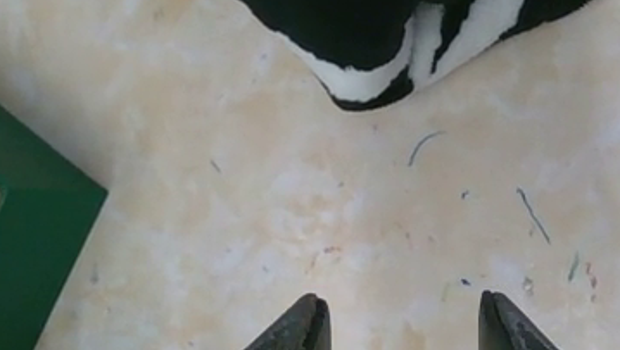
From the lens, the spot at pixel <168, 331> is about 37.0 cm away.
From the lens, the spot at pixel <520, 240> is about 28.5 cm away.
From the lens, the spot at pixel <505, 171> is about 29.0 cm away.
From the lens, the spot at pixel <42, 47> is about 42.2 cm away.
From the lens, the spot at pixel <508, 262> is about 28.7 cm away.
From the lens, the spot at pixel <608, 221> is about 26.8 cm away.
